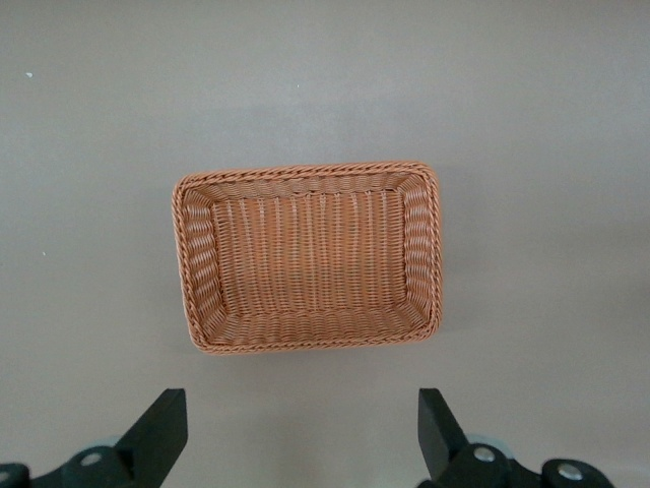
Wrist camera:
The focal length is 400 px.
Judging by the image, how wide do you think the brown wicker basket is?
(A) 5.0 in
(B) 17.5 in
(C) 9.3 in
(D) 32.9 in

C

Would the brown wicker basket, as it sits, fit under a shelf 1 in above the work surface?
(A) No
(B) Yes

A

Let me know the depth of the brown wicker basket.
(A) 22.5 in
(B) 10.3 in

A

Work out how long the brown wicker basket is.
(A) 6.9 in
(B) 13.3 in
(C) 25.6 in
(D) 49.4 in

B

